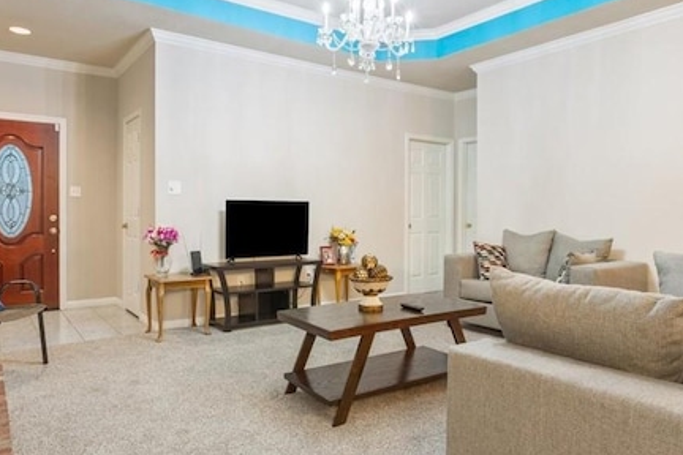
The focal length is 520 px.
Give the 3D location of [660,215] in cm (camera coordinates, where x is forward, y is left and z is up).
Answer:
(421, -255, 10)

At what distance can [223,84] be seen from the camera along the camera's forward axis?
4.88 m

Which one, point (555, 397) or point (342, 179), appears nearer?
point (555, 397)

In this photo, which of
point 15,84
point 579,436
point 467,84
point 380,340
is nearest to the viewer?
point 579,436

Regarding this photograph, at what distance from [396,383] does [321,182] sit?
3.09m

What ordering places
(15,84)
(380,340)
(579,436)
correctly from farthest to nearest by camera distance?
1. (15,84)
2. (380,340)
3. (579,436)

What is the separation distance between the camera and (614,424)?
3.99ft

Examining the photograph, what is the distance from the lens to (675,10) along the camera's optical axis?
4040mm

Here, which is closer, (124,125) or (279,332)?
(279,332)

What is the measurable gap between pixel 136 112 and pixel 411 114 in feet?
10.6

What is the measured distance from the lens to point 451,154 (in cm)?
684

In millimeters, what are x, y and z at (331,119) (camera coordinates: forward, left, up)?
(5645, 117, 1197)

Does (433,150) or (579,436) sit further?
(433,150)

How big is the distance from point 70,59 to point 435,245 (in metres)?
4.74

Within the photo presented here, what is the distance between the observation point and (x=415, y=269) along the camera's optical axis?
21.4ft

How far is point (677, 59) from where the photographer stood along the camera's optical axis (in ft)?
13.4

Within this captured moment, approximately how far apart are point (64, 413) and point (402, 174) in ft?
14.9

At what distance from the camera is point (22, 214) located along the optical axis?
16.9 feet

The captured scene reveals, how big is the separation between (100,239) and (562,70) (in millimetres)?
5047

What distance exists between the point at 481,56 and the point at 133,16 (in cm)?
331

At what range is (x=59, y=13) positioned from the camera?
397 cm

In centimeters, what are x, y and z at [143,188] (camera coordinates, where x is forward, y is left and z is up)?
(482, 188, 37)

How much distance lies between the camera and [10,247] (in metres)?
5.10
